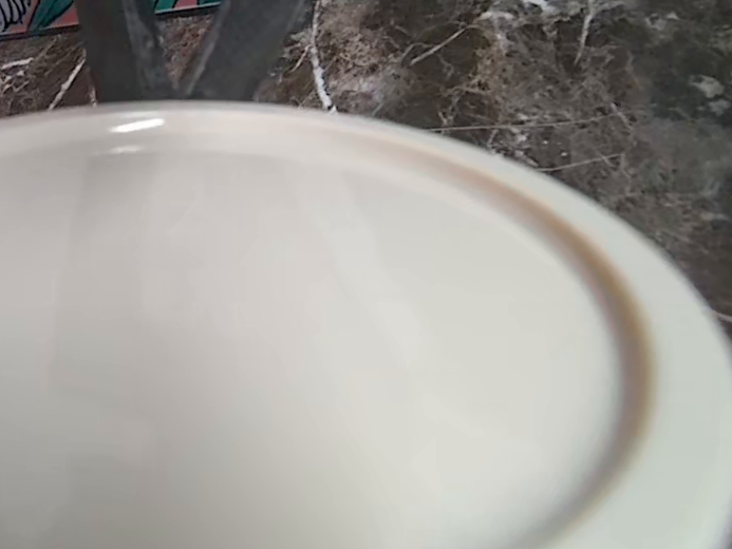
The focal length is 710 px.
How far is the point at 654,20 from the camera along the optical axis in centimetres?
44.2

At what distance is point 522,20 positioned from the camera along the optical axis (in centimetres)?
45.6

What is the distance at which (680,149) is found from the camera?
1.271 ft

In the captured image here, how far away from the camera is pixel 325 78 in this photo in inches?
17.53

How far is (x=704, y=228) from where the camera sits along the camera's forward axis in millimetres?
360

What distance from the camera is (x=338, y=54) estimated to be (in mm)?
459

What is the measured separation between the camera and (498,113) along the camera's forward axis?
1.352ft

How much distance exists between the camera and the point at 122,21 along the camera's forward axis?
0.08 meters
